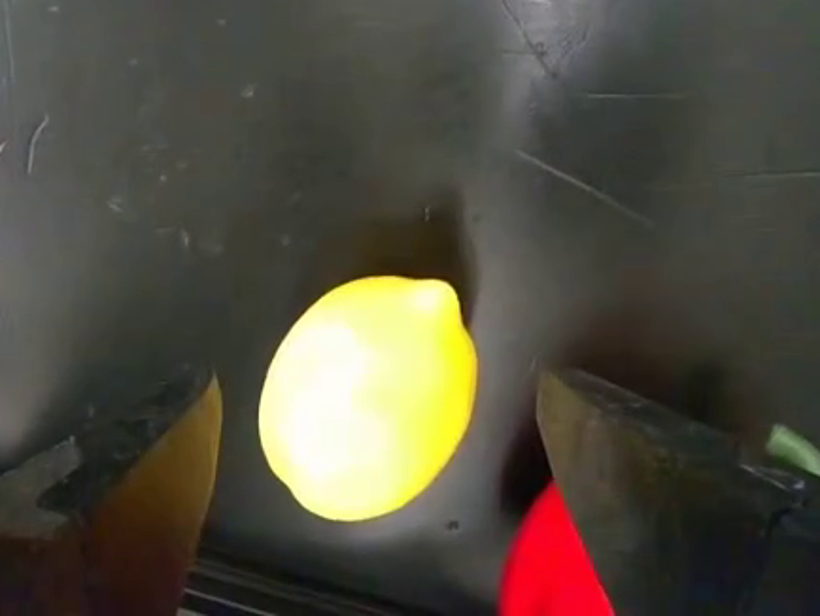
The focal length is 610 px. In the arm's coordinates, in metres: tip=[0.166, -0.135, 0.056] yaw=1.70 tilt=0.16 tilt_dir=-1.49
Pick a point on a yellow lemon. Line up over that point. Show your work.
Yellow lemon: pixel (367, 395)
Spot straight below the gripper: (394, 317)
Gap right in the image ≈ -0.005 m
Gap up in the image ≈ -0.016 m
Image right, in the arm's axes = (cos(yaw), sin(yaw)) = (cos(1.70), sin(1.70)) = (-0.129, 0.992)
Image up, in the arm's axes = (-sin(yaw), cos(yaw)) = (-0.992, -0.129)
Move = gap right × image right + gap up × image up = -0.005 × (-0.129, 0.992) + (-0.016) × (-0.992, -0.129) = (0.017, -0.003) m
Target = tip + move = (0.166, -0.135) + (0.017, -0.003) = (0.183, -0.138) m
Length of the move = √(0.017² + (-0.003)²) = 0.017 m
Lined up before the move (within 0.02 m)? 0.017 < 0.02, so yes
